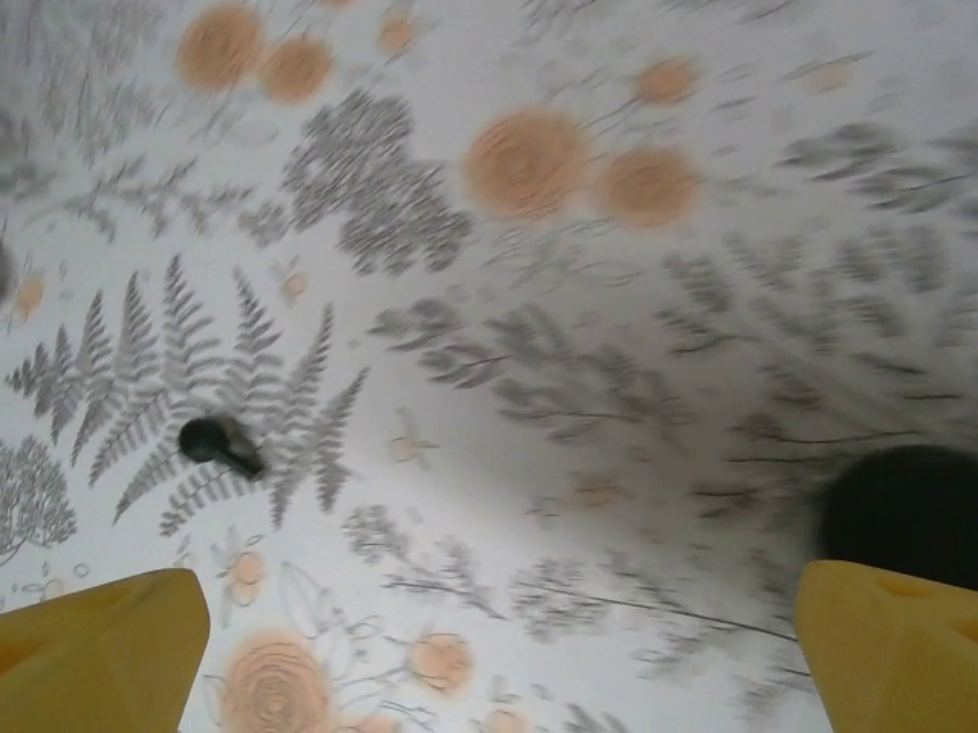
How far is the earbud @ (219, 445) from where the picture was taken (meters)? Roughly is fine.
approx. 0.20 meters

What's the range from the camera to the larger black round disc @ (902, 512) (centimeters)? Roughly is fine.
approx. 14 centimeters

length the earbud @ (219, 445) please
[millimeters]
approx. 28 millimeters

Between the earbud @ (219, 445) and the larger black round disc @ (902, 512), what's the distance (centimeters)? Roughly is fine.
approx. 20 centimeters

